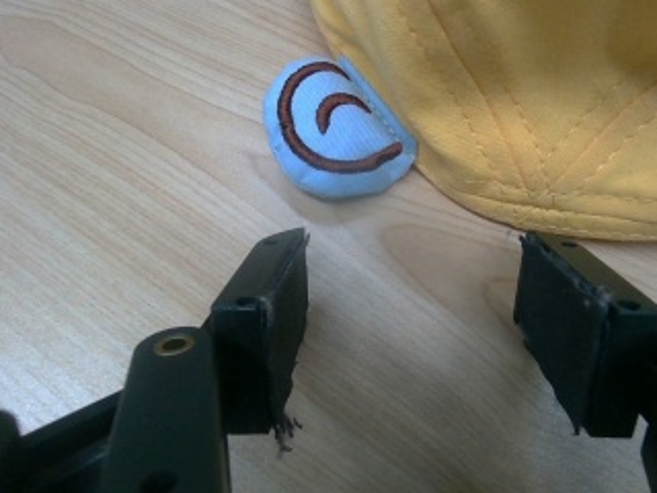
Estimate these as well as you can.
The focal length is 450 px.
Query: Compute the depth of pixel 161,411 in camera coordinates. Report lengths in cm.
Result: Its depth is about 5.6 centimeters.
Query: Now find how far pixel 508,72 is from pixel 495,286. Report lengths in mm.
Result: About 51 millimeters, straight-line.
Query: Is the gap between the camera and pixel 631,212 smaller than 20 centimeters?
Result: yes
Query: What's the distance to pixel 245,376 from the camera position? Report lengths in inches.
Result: I'd estimate 2.8 inches.
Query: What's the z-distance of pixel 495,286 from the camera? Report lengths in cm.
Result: Maybe 11.0 centimeters.
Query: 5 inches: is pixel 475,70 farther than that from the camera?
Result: no
